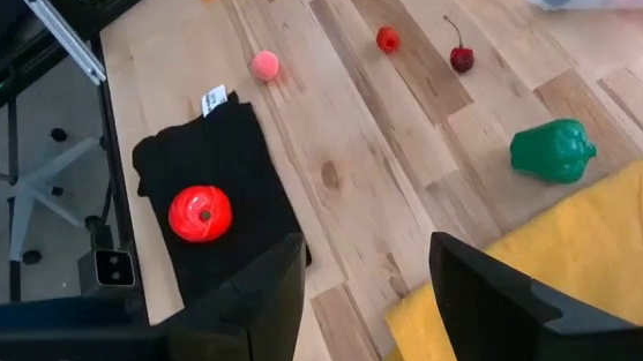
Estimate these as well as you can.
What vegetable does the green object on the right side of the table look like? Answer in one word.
Pepper
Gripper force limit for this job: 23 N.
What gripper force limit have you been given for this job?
My gripper force limit for this job is 23 N.
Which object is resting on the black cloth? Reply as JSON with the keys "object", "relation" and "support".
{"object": "shiny red round object", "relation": "on", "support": "black cloth"}
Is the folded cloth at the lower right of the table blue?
No, it's yellow.
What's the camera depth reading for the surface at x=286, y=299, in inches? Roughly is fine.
It's 3 in away.
